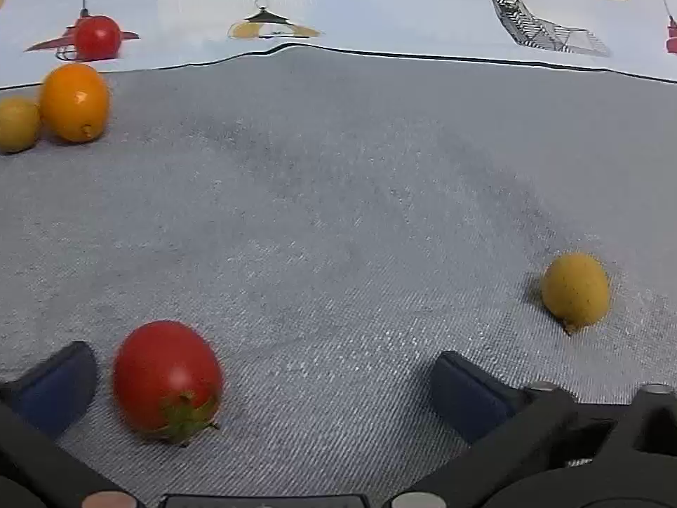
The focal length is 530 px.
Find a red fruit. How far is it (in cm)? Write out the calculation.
Location: (166, 370)
Edge pixels: (113, 369), (221, 391)
Span in the image = √((221 - 113)² + (391 - 369)²) = 110 px
True span ≈ 2.7 cm
Distance from the camera = focal length × true span / span in the image = 530 × 2.7 / 110 = 13.0 cm
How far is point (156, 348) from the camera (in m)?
0.13
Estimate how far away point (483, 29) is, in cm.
37.5
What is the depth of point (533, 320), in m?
0.16
